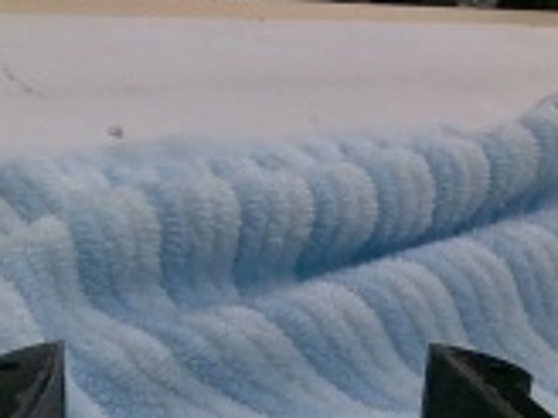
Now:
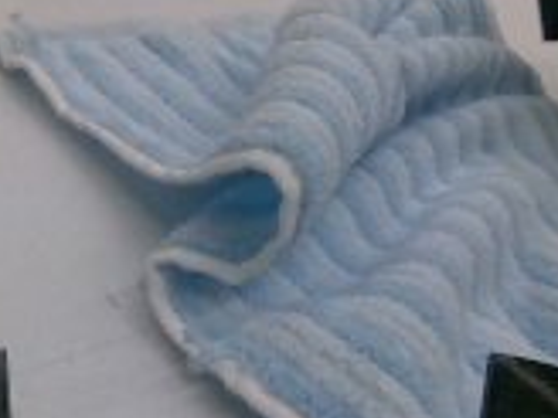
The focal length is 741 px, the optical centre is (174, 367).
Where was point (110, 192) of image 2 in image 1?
hidden
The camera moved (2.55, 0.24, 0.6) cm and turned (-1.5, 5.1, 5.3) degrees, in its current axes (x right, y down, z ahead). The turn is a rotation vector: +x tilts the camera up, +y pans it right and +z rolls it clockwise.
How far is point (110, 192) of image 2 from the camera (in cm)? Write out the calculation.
Match in image 1: hidden, so can't triangulate
Depth: about 21.8 cm
